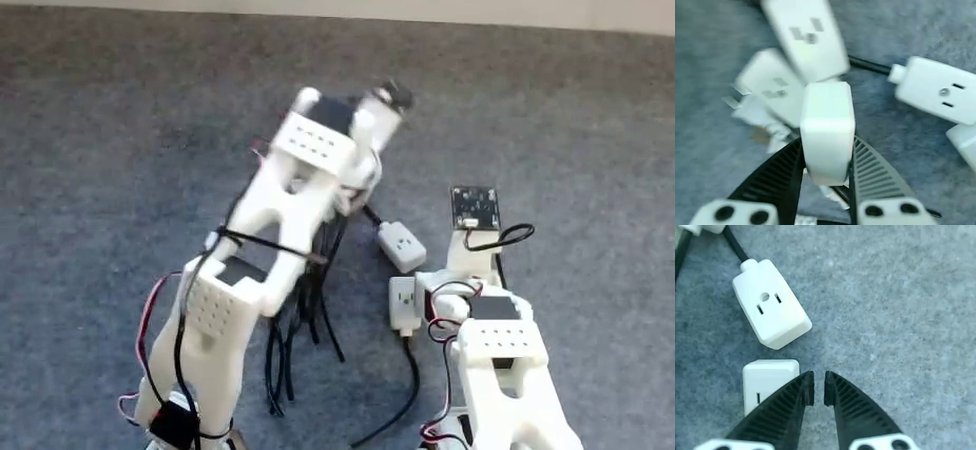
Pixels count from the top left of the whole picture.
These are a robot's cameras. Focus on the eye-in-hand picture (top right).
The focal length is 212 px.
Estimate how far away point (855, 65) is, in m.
0.152
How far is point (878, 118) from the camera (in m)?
0.165
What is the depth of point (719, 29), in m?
0.148
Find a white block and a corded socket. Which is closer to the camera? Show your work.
White block: pixel (827, 117), depth ≈ 9.6 cm
Corded socket: pixel (938, 89), depth ≈ 13.0 cm
Depths: 9.6 < 13.0
Closer: white block
